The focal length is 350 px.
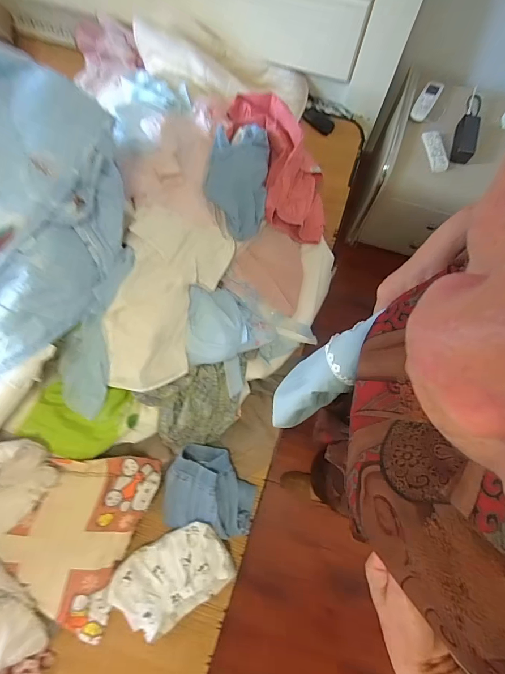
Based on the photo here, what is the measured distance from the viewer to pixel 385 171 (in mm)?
1069

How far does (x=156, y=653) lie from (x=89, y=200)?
96.4 centimetres

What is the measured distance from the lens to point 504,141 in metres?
1.041

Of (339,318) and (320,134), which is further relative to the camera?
(339,318)

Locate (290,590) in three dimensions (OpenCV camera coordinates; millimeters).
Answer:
(126, 834, 1158)

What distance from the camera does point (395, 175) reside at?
1.084m

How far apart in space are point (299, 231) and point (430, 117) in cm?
57.8

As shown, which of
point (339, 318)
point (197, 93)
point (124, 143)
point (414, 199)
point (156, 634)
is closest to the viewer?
point (156, 634)

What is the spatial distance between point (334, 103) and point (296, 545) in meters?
1.434

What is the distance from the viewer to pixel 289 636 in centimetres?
115.0

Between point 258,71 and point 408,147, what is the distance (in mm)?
512

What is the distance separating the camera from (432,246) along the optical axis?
0.380 metres

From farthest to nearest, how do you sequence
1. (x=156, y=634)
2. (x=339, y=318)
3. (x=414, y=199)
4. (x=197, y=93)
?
(x=339, y=318)
(x=414, y=199)
(x=197, y=93)
(x=156, y=634)

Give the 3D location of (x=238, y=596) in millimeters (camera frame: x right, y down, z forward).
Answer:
(-45, 842, 1140)

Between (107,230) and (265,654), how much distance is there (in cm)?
134.2

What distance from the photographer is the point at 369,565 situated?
0.373 meters

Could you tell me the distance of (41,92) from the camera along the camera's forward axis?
0.593m

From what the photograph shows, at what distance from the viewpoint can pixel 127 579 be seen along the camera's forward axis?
0.779 m

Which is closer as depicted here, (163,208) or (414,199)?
(163,208)

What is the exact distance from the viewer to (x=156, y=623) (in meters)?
0.752

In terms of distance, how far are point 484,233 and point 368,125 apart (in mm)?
980

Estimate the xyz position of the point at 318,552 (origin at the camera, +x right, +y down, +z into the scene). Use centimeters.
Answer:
(21.2, 69.4, 113.3)

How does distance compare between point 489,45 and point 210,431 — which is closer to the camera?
point 210,431
